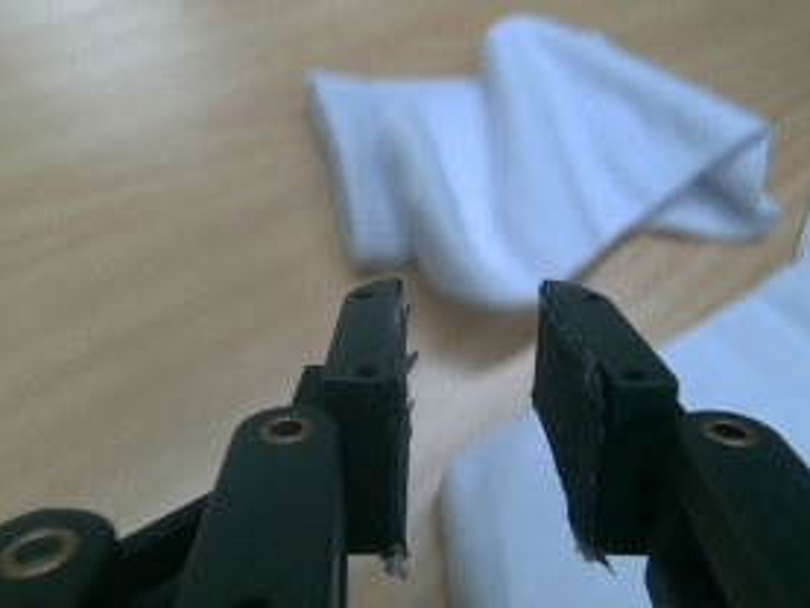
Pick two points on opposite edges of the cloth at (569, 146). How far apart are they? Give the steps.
Actual size ≈ 12.7 cm
Endpoints: (339, 211), (728, 102)
Size in pixels = sqrt((728 - 339)^2 + (211 - 102)^2) = 404 px
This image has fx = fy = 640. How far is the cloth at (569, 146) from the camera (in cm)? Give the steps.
Distance from the camera = focal length * actual size / size in pixels = 640 * 12.7 / 404 = 20.1 cm
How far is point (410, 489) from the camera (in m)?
0.153
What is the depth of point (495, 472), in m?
0.157
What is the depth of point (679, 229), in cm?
20.3
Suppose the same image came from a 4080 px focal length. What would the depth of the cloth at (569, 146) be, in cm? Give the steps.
Distance from the camera = focal length * actual size / size in pixels = 4080 * 12.7 / 404 = 128.3 cm
